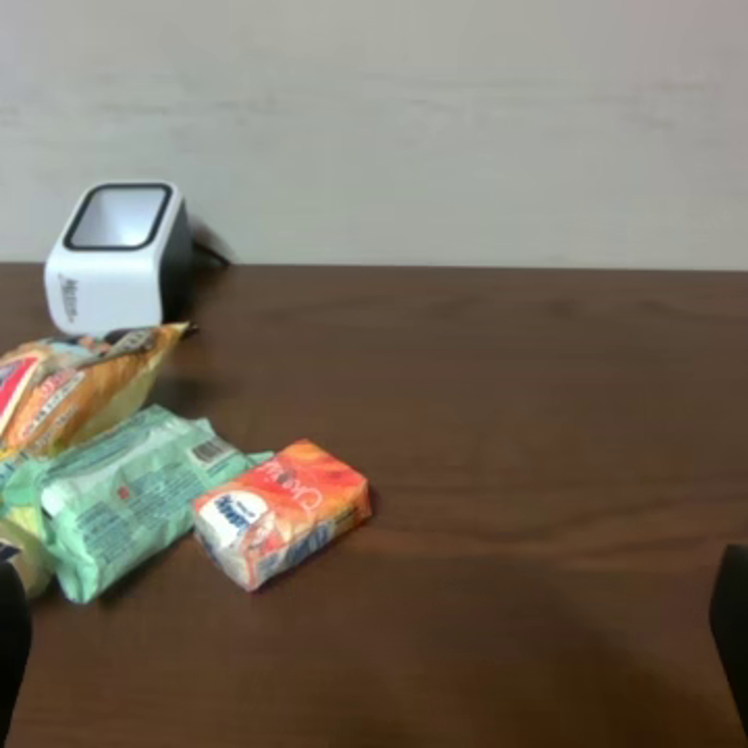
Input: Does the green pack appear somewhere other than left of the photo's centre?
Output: No.
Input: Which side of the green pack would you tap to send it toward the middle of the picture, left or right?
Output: Left.
